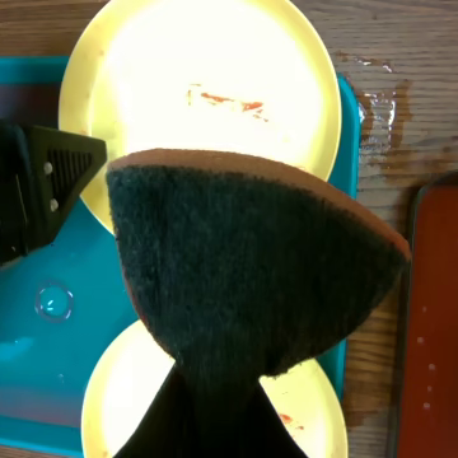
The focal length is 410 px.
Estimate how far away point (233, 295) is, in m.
0.072
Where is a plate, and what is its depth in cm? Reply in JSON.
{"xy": [197, 74], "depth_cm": 27.6}
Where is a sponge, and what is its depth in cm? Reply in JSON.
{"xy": [262, 262], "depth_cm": 7.1}
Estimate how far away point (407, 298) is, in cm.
27.6
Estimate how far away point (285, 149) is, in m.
0.272
